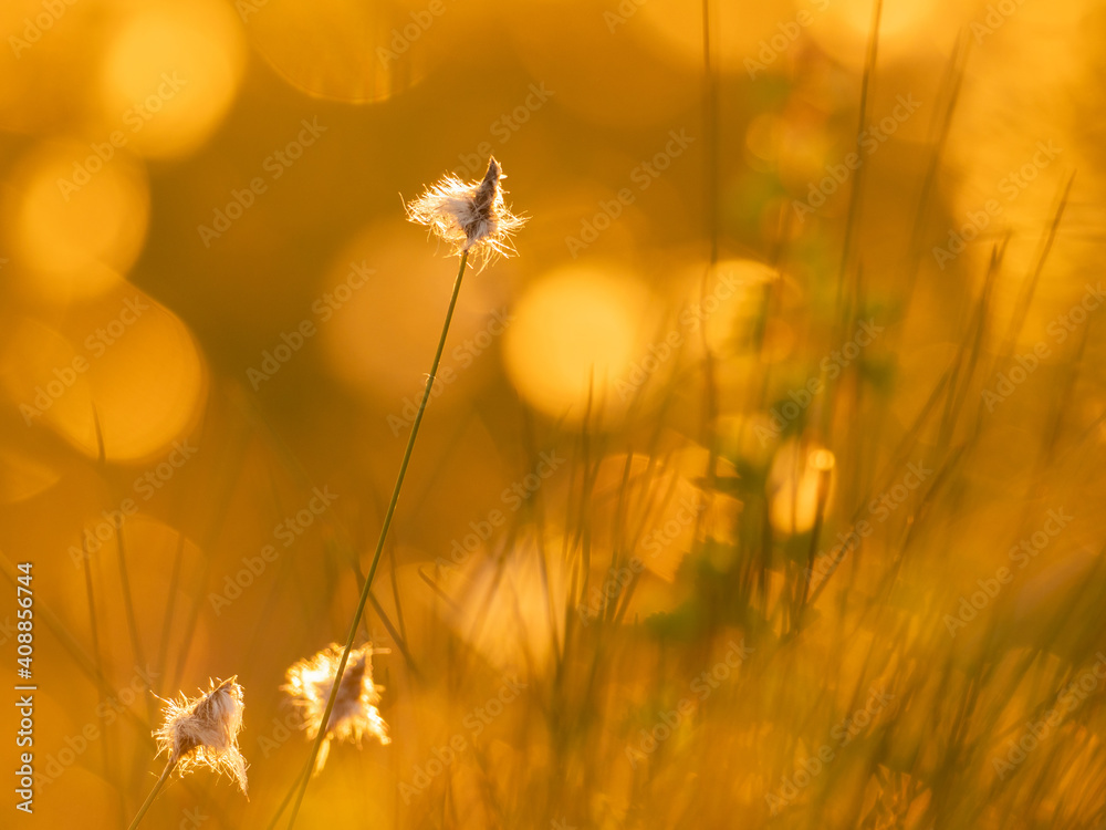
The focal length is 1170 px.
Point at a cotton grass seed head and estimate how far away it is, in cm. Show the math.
Position in the image: (346, 702)
Edge pixels: (320, 652), (358, 746)
Size in pixels = √((358 - 320)² + (746 - 652)²) = 101 px
Physical size ≈ 2.2 cm
Depth = focal length × physical size / size in pixels = 1170 × 2.2 / 101 = 25.5 cm
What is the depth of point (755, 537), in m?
0.280
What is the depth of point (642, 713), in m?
0.278
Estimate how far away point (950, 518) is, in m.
0.283
